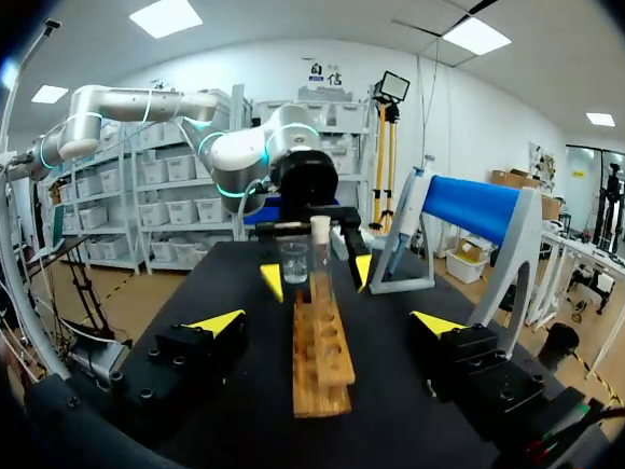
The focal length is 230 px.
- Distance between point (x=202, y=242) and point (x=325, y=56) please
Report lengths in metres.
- 2.435 metres
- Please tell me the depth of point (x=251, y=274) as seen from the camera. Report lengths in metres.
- 0.585 metres
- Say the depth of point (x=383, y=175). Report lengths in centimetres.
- 239.1 centimetres
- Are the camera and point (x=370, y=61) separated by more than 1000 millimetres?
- Yes
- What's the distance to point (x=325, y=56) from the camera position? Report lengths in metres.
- 1.998 metres
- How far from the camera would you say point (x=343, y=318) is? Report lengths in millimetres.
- 407 millimetres
